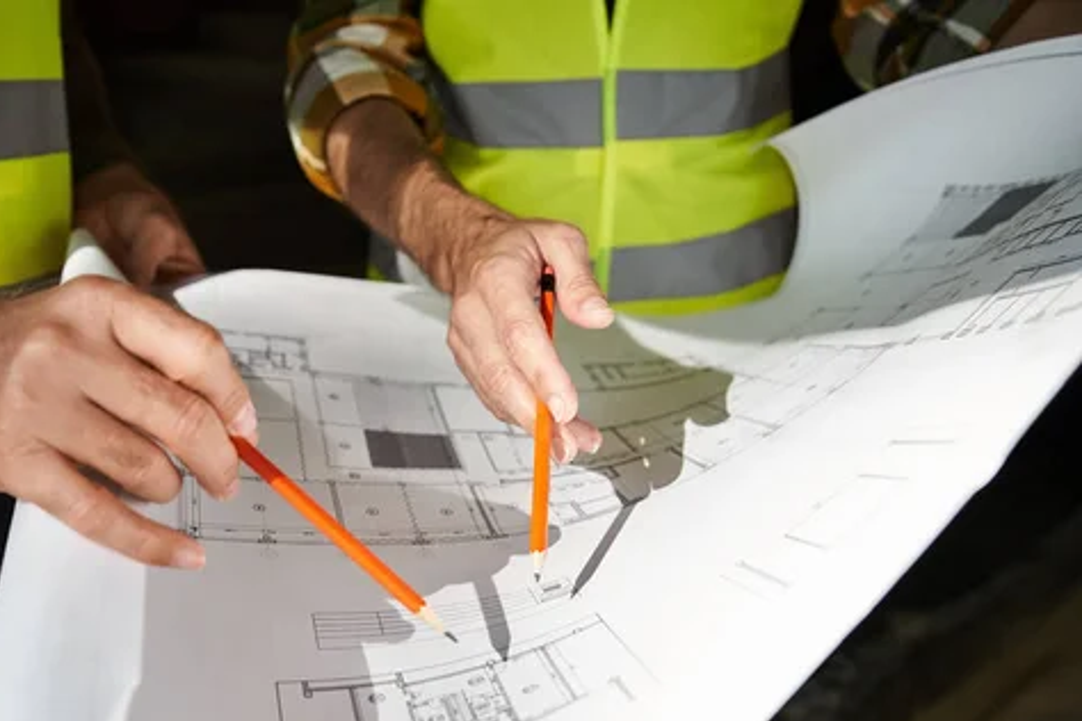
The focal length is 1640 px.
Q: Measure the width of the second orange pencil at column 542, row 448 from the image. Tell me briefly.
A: Just about 0.7 cm.
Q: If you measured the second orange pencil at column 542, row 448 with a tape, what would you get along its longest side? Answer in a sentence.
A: It comes to about 15.9 cm.
